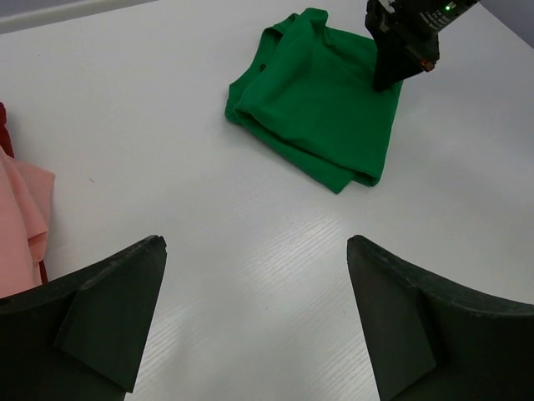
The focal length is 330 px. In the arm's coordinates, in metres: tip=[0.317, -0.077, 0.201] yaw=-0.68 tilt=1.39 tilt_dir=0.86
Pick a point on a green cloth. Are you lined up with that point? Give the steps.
Green cloth: pixel (304, 96)
Where the gripper would land if lowered straight down: (230, 314)
Error right in the image ≈ 0.079 m
Error up in the image ≈ 0.262 m
Image right, in the arm's axes = (cos(yaw), sin(yaw)) = (cos(-0.68), sin(-0.68)) = (0.778, -0.629)
Image up, in the arm's axes = (-sin(yaw), cos(yaw)) = (0.629, 0.778)
Move = error right · image right + error up · image up = 0.079 · (0.778, -0.629) + 0.262 · (0.629, 0.778) = (0.226, 0.154) m
Goal = tip + move = (0.317, -0.077) + (0.226, 0.154) = (0.543, 0.077) m
Length of the move = √(0.226² + 0.154²) = 0.273 m
Lined up (within 0.02 m)? 0.273 ≥ 0.02, so no
